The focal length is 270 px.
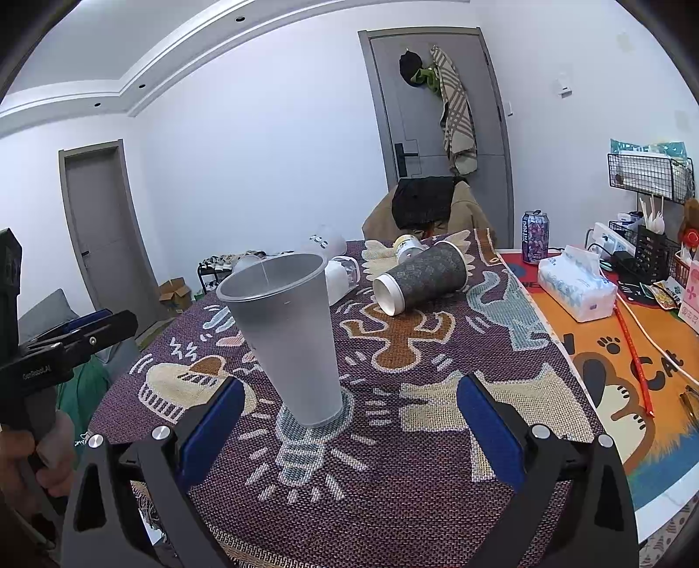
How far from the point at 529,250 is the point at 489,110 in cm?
152.6

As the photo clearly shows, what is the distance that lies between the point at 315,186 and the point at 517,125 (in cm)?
145.6

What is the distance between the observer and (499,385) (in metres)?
0.234

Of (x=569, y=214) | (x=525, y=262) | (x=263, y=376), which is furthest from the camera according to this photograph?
(x=569, y=214)

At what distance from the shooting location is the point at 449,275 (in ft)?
1.257

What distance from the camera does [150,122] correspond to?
1632mm

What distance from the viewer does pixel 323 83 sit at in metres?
1.420

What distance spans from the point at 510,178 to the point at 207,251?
2.546 metres

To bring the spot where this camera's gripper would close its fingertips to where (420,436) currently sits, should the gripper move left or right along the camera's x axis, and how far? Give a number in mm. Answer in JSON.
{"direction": "right", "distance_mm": 60}

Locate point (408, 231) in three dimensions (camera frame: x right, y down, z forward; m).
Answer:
(0.253, -0.290, 1.114)

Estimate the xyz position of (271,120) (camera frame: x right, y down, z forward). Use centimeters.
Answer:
(-56.9, -131.0, 159.6)

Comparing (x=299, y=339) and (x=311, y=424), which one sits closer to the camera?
(x=299, y=339)

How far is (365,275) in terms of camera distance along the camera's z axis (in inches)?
22.23

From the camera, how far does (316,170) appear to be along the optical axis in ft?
5.710

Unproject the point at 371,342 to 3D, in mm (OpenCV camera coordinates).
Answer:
(29, 57, 346)

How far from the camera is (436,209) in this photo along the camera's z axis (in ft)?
3.223

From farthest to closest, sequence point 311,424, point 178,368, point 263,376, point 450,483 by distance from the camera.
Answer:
point 178,368 → point 263,376 → point 311,424 → point 450,483

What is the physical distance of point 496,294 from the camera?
397mm

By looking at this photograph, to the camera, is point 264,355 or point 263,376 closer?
point 264,355

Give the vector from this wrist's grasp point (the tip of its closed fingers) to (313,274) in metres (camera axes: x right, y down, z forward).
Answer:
(-0.025, -0.052, 0.042)

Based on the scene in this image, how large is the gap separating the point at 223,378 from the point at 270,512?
202 mm

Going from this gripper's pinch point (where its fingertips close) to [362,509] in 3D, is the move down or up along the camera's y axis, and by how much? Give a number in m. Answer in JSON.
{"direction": "down", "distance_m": 0.119}

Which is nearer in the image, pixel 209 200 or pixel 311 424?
pixel 311 424

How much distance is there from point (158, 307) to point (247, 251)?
56.45 inches

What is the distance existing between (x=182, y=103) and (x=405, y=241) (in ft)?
8.140

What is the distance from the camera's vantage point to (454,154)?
1.403 metres

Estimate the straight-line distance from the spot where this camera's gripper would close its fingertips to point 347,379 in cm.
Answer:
17.1
